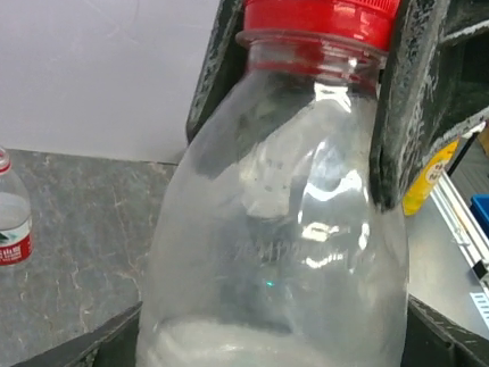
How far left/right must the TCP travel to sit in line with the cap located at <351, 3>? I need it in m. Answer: 0.014 m to the right.
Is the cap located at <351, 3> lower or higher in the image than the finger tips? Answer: Higher.
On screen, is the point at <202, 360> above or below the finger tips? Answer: Below.
